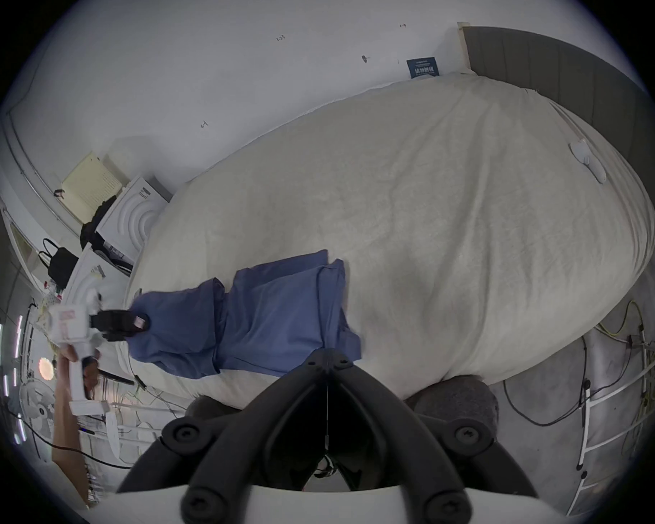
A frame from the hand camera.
Prompt: Are the camera and the spot at 414,356 separated by more than 30 cm? (Y/N)
Response: N

Prompt: camera to the spot at 369,126 distance pls
[cm] Leave out the unit.
Response: 48.3

Prompt: closer one? the spot at 437,352 / the spot at 483,173
Response: spot at 437,352

Prompt: Need depth of the spot at 446,316 from the camera. [cm] Leave out the unit.
Response: 20.1

Prompt: Camera distance of the spot at 332,340? [cm] Leave out the unit.
Response: 22.5

